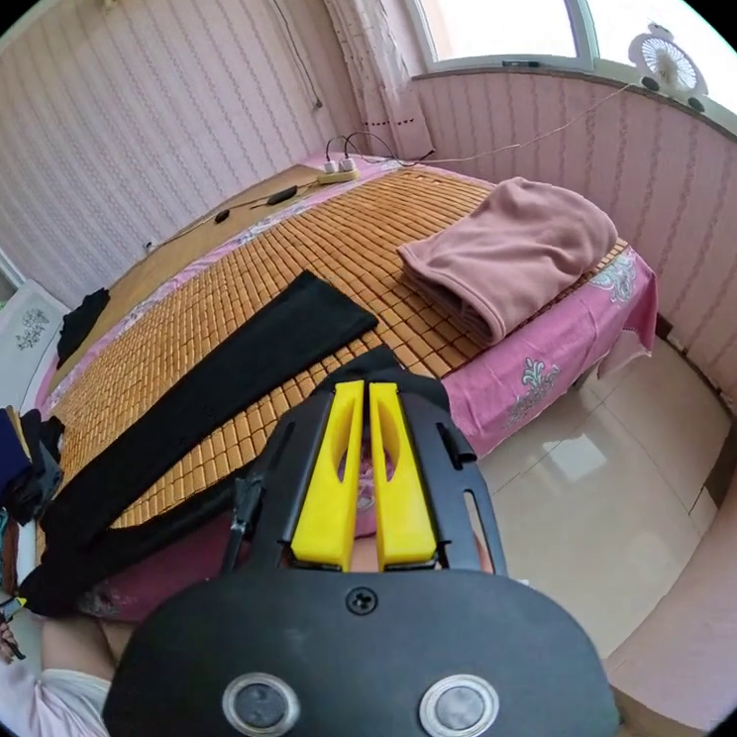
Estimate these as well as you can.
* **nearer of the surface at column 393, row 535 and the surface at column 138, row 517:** the surface at column 393, row 535
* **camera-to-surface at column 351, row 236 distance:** 65.9 centimeters
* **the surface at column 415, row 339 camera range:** 40.3 centimeters
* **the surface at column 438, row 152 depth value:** 139.9 centimeters
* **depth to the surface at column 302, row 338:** 46.4 centimeters
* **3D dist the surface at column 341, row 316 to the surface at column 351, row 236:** 30.8 centimeters
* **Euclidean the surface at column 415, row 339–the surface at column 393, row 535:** 35.9 centimeters
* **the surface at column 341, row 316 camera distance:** 47.0 centimeters
